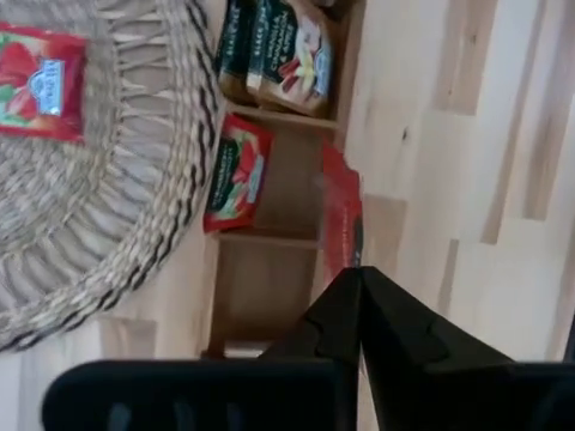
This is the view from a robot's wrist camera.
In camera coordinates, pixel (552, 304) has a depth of 0.33 meters.
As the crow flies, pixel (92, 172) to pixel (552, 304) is 0.39 meters.
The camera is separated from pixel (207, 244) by 0.28 meters.
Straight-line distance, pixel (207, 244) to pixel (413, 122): 0.18 meters.
